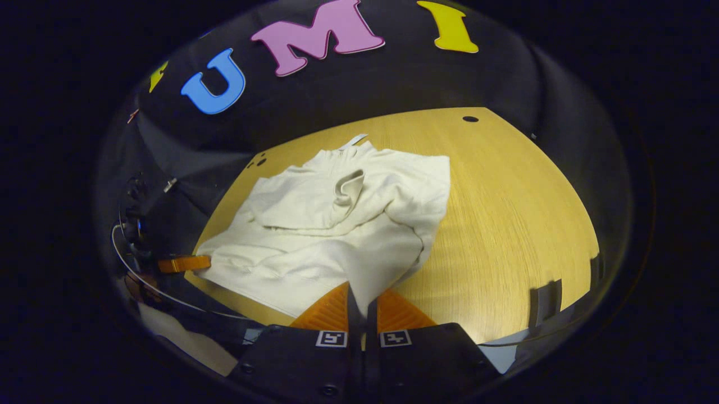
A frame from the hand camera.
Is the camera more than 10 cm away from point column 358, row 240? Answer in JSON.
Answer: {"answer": true}
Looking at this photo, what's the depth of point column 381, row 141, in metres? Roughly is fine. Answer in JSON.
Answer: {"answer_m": 0.51}
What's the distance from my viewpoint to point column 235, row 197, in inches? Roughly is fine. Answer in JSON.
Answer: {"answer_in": 23}
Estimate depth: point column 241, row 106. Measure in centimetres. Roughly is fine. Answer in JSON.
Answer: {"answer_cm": 50}
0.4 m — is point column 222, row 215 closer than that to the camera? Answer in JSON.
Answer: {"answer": false}
